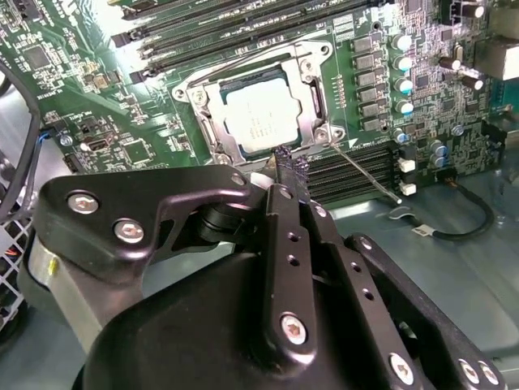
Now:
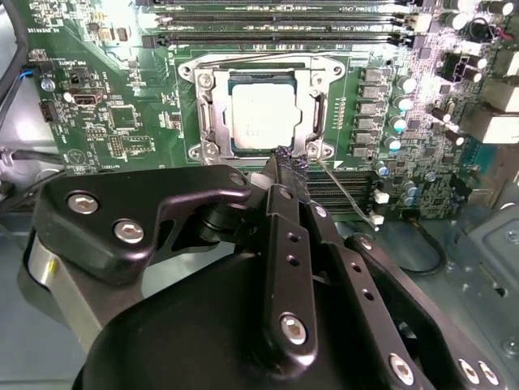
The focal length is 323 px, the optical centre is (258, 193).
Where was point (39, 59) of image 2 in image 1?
[53, 120]
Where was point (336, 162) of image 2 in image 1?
[350, 142]
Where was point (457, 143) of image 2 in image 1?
[476, 87]
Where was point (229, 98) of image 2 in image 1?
[225, 108]
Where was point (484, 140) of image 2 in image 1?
[504, 77]
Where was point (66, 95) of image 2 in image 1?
[82, 145]
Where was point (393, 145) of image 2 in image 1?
[405, 109]
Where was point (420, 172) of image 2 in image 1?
[445, 129]
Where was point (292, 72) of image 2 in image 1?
[279, 65]
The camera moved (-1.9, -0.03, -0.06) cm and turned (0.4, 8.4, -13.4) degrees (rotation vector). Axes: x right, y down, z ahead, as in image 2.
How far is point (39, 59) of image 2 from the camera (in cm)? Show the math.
Same point in image 1: (53, 120)
Lens distortion: small
Without the rotation = (53, 120) rotated by (-0.4, -8.4, 13.4) degrees = (6, 58)
Disparity in x = 6 - 39 = -33 px
Pixels from centre = 6 - 258 = -252 px
Depth = (focal length * move right - pixels from centre * move ahead) / disparity = (323 * (-1.9) - (-252) * (-0.06)) / (-33) = (-613.7 - 15.12) / (-33) = -628.82 / (-33) = 19.1 cm
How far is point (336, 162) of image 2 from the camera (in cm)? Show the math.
Same point in image 1: (350, 142)
Lens distortion: small
Without the rotation = (350, 142) rotated by (-0.4, -8.4, 13.4) degrees = (309, 162)
Disparity in x = 309 - 336 = -27 px
Pixels from centre = 309 - 258 = 51 px
Depth = (focal length * move right - pixels from centre * move ahead) / disparity = (323 * (-1.9) - 51 * (-0.06)) / (-27) = (-613.7 - (-3.06)) / (-27) = -610.64 / (-27) = 22.6 cm
